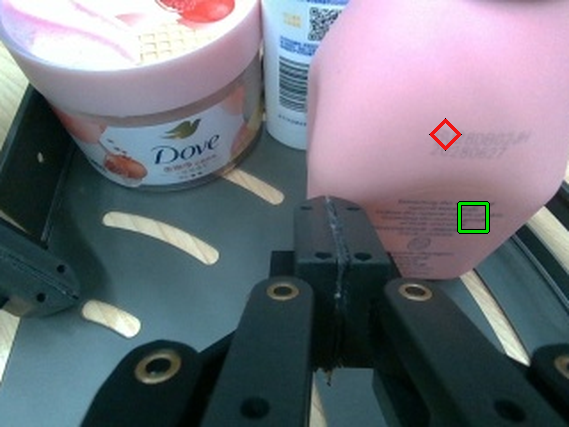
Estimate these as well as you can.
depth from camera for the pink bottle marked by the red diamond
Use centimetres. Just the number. 8.2
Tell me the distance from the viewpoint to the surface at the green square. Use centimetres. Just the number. 11.6
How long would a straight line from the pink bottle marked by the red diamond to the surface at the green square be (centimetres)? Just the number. 4.4
